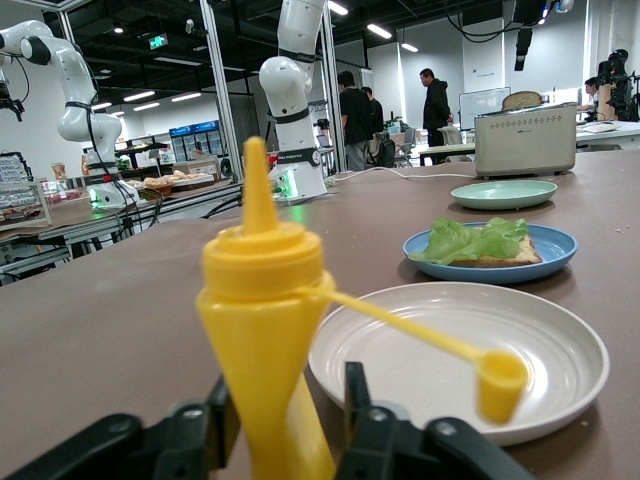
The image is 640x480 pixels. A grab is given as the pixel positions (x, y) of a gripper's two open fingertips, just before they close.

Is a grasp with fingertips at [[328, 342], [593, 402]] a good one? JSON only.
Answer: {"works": true}

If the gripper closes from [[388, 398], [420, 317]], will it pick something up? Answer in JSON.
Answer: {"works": false, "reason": "slips"}

